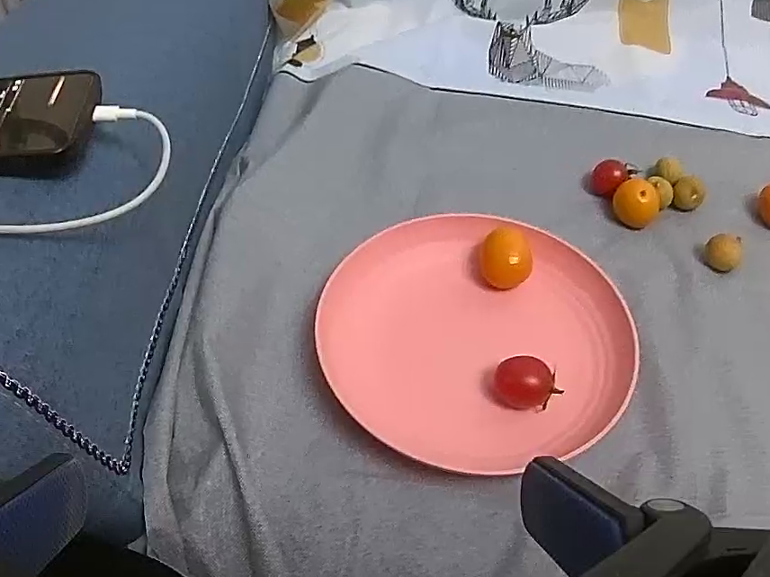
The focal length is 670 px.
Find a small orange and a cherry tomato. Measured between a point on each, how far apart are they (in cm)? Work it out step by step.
Small orange: pixel (503, 261), depth ~ 41.9 cm
Cherry tomato: pixel (523, 378), depth ~ 36.0 cm
Offset across the image ~ 7.0 cm
Depth offset = 41.9 - 36.0 = 5.9 cm
Total distance = sqrt(offset across the image**2 + depth offset**2) = sqrt(7.0**2 + 5.9**2) = 9.2 cm
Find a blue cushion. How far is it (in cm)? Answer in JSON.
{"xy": [8, 353], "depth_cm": 26.5}
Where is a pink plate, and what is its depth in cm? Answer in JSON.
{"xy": [413, 337], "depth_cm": 41.0}
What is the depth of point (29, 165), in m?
0.305
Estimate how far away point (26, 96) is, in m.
0.330
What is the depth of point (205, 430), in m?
0.360
